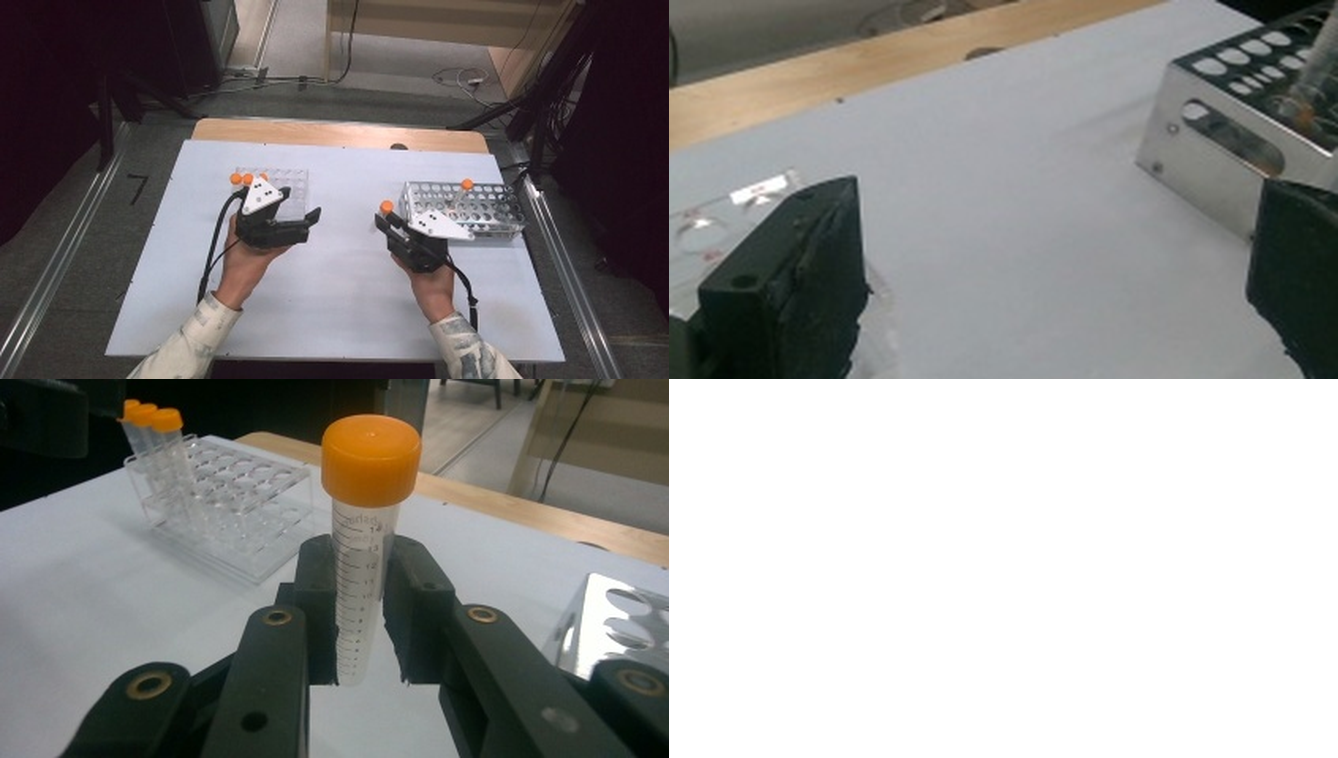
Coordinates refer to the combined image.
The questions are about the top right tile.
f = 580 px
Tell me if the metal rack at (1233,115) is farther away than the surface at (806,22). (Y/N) N
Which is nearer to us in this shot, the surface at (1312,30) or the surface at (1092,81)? Between the surface at (1312,30) and the surface at (1092,81), the one closer to the camera is the surface at (1312,30).
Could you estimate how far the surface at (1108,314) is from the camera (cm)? The estimated depth of the surface at (1108,314) from the camera is 28.1 cm.
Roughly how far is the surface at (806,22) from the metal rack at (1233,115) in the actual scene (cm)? The 3D distance between the surface at (806,22) and the metal rack at (1233,115) comes to 184.4 cm.
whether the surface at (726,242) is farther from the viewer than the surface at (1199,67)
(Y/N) N
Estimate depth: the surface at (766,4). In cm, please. The camera sees the surface at (766,4) at a depth of 198.2 cm.
